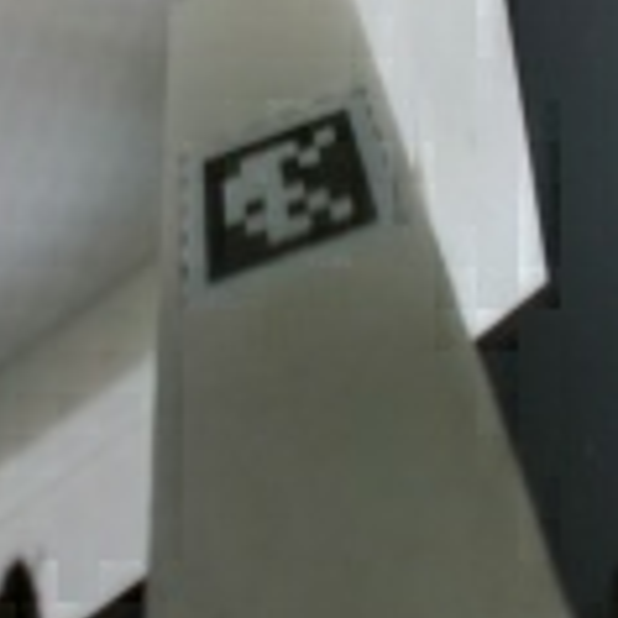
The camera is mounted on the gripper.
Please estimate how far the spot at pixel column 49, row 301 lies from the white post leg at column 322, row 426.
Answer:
12.5 centimetres
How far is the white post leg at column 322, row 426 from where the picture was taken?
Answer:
8.2 centimetres
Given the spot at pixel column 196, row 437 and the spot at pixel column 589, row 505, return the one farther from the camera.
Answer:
The spot at pixel column 589, row 505
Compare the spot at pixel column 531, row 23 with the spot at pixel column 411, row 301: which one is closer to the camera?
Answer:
The spot at pixel column 411, row 301
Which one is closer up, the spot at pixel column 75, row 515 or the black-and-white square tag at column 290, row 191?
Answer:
The black-and-white square tag at column 290, row 191
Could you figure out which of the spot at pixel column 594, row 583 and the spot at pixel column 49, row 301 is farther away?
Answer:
The spot at pixel column 594, row 583
